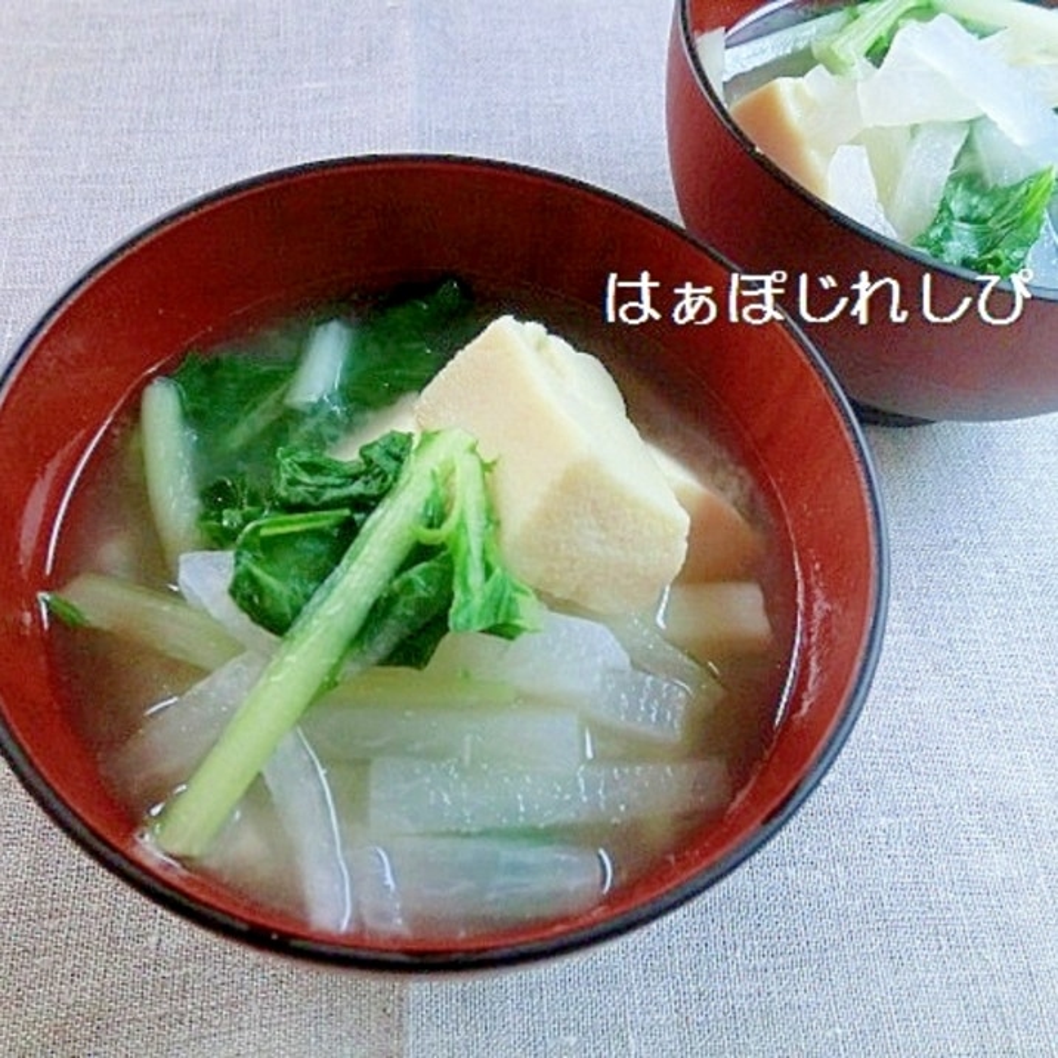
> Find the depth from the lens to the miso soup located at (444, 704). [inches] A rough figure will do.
The depth is 10 in.
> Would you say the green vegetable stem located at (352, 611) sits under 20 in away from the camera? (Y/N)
Y
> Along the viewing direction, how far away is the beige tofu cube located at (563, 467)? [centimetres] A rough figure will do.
Around 25 cm.
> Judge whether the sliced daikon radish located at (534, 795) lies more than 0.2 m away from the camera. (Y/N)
Y
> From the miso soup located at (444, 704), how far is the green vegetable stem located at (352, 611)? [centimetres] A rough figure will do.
Roughly 2 cm in a straight line.
